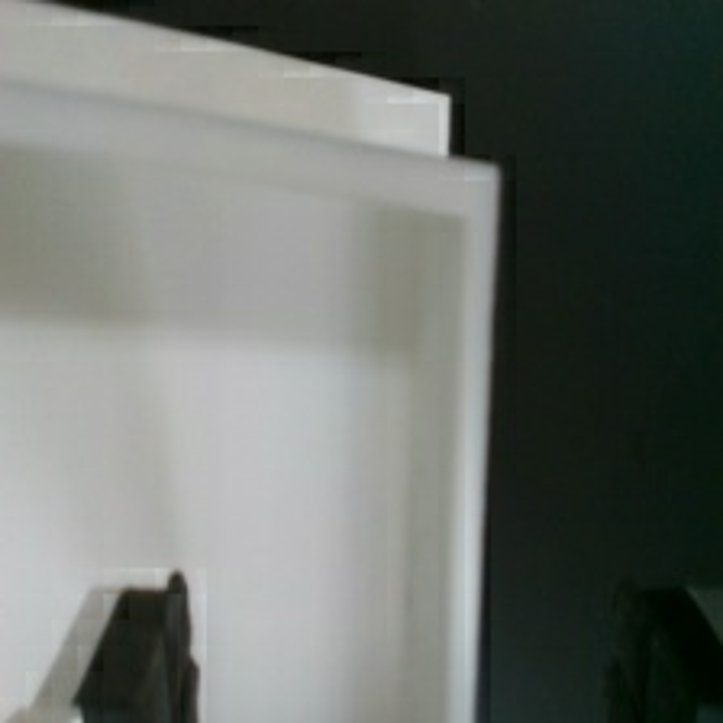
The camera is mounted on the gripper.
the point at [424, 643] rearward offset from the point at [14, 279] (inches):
1.2
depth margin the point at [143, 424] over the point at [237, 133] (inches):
1.1
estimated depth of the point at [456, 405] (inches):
7.7
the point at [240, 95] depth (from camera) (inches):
6.0
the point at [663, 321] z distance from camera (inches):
8.4
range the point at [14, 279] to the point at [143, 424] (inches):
1.9
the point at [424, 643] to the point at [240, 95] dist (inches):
5.3
